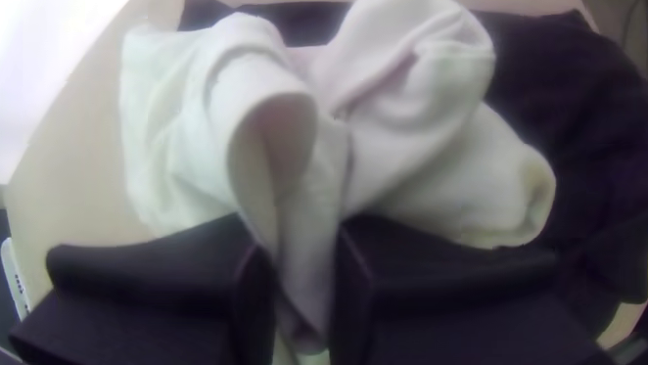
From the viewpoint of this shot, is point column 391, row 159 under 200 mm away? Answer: yes
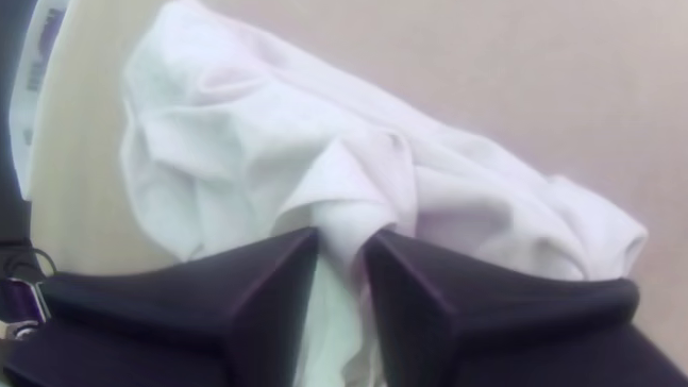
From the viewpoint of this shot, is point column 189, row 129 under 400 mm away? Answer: yes
